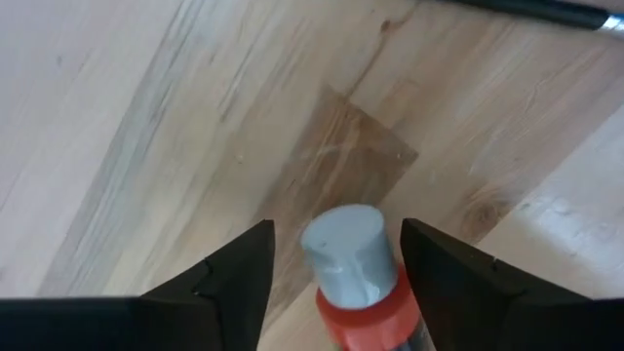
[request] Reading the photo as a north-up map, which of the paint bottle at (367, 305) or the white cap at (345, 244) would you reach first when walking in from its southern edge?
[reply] the paint bottle
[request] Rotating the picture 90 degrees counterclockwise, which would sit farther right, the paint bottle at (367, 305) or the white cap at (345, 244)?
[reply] the paint bottle
